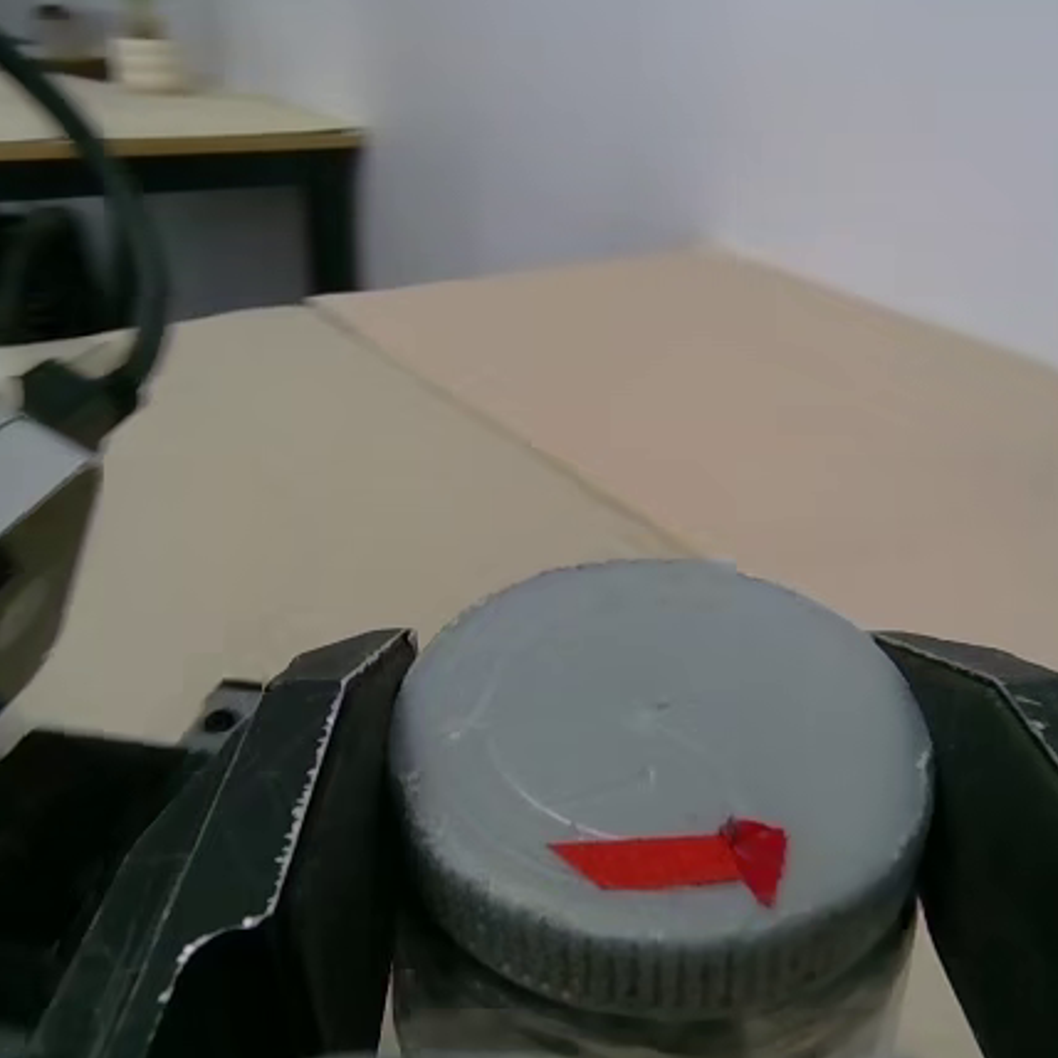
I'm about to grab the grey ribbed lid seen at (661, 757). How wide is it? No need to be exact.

~4cm

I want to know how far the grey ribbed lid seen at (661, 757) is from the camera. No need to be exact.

~8cm

